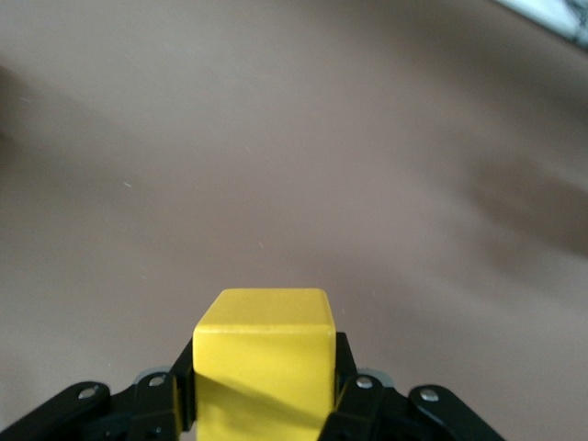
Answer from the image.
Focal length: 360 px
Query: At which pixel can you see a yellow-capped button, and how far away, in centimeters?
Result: Yellow-capped button not visible.
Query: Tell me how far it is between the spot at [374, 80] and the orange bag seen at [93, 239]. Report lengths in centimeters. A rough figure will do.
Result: Orange bag not found.
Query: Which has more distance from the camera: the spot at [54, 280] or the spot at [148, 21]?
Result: The spot at [54, 280].
